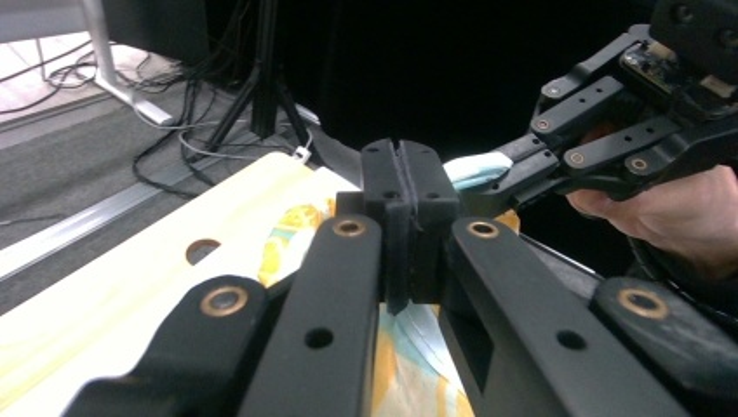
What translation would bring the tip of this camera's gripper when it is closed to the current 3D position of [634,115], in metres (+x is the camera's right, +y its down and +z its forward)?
(0.131, -0.043, 0.084)

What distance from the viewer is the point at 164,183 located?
4.429 ft

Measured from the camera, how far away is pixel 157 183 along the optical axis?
1.340 m

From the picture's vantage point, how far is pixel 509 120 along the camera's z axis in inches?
49.89

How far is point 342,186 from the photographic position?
25.14 inches

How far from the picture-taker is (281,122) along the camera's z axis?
5.745ft

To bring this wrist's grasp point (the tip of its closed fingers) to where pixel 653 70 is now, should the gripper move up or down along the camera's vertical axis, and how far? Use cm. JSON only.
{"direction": "up", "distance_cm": 6.4}

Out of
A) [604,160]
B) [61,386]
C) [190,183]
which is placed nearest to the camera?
[604,160]

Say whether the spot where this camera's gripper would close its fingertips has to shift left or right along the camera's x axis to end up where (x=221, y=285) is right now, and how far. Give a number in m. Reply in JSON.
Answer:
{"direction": "left", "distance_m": 0.032}

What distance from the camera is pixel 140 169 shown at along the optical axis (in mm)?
1364

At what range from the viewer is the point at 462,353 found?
0.079m

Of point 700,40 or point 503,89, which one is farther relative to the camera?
point 503,89

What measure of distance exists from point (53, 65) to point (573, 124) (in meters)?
2.129

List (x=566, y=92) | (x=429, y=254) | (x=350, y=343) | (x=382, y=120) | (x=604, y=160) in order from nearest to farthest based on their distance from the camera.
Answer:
(x=350, y=343)
(x=429, y=254)
(x=604, y=160)
(x=566, y=92)
(x=382, y=120)

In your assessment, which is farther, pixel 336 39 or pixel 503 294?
pixel 336 39

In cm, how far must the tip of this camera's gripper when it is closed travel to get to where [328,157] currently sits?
160.4

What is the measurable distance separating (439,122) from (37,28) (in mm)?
1401

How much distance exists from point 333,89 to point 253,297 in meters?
1.579

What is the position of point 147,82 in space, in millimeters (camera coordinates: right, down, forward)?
(-1019, -581, 1723)

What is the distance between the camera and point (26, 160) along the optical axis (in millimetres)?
1257

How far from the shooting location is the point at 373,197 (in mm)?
93

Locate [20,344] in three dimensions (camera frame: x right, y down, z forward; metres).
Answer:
(-0.345, 0.135, 0.372)

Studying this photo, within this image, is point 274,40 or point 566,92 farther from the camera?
point 274,40

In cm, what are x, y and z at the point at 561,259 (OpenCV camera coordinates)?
(79.3, 21.1, 155.1)

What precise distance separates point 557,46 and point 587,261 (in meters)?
0.869

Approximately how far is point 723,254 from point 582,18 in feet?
3.445

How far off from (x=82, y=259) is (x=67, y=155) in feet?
1.570
